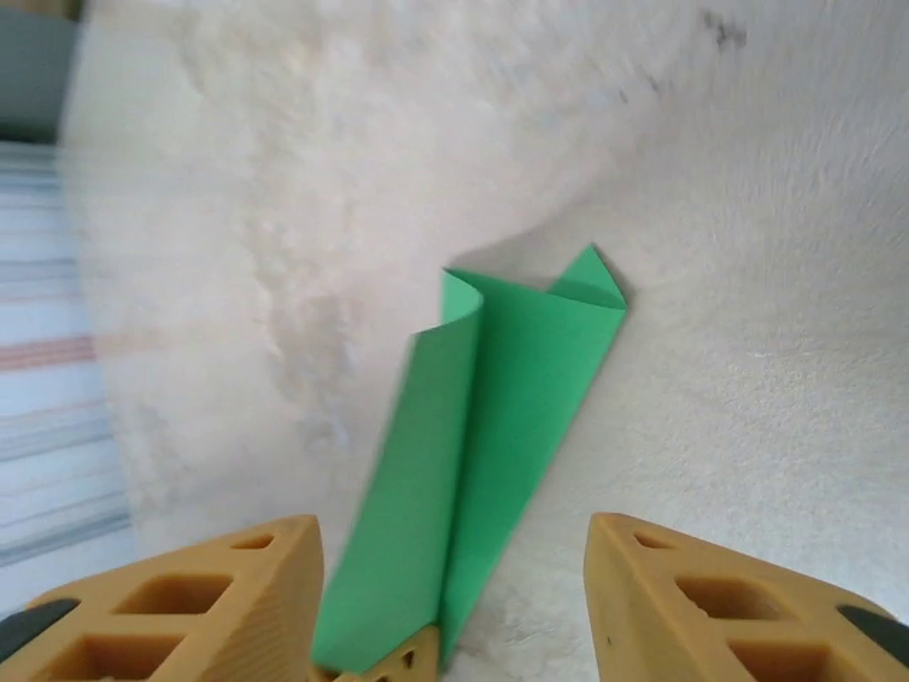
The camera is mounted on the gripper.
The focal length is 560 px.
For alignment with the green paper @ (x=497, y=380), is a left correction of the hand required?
No
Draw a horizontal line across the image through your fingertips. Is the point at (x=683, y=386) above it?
Yes.
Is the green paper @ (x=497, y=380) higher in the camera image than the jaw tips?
Yes.
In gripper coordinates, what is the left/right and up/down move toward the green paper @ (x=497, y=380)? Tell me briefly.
You'd move 0.013 m right and 0.023 m down.
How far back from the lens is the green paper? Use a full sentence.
The camera is separated from the green paper by 0.184 m.
